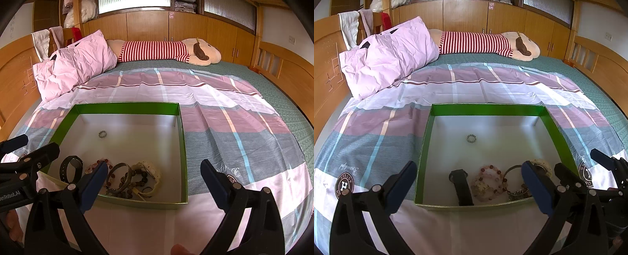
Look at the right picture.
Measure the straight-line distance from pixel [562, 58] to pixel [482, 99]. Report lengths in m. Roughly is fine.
1.51 m
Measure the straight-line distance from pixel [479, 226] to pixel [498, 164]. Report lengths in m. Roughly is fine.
0.13 m
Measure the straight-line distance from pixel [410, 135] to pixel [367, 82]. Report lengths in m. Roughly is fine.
0.35 m
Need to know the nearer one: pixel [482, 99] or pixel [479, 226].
pixel [479, 226]
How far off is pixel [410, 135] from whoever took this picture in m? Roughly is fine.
0.29 m
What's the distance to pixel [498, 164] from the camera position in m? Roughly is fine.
0.26 m
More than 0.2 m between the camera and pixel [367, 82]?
yes
